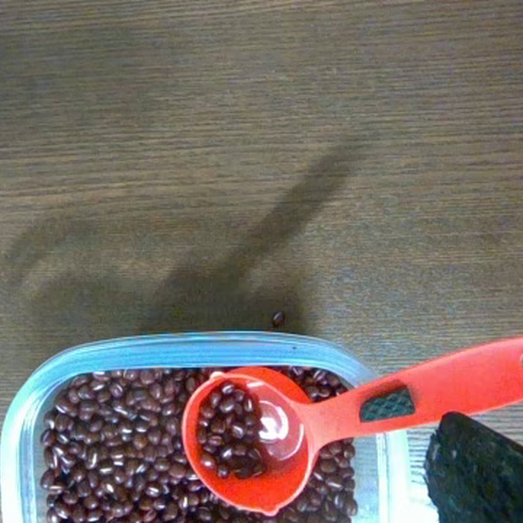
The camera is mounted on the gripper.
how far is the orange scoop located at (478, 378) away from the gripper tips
8.9 cm.

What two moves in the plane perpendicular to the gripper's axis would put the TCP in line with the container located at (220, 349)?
Right 0.3 cm and down 3.8 cm.

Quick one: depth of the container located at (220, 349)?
18.5 cm.

